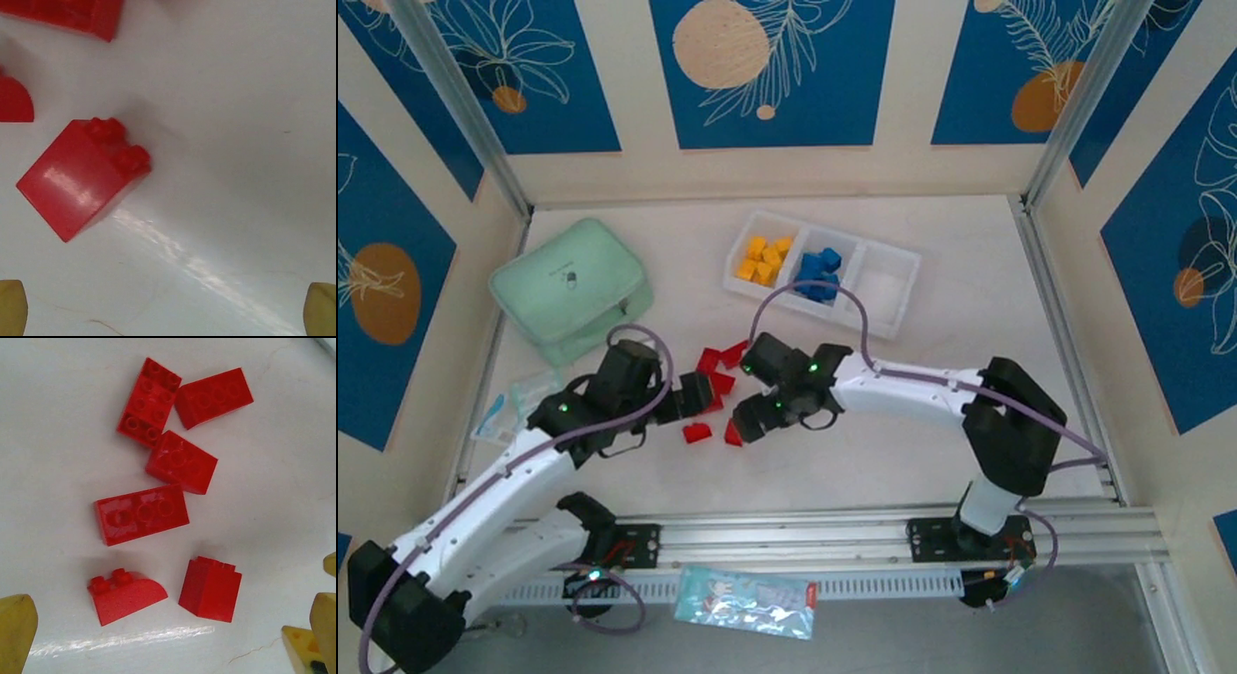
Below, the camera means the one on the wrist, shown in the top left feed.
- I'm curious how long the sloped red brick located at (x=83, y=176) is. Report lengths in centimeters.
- around 5.0 cm
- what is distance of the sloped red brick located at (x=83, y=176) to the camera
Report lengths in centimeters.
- around 13.0 cm
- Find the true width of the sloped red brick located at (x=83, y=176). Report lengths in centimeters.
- around 3.1 cm
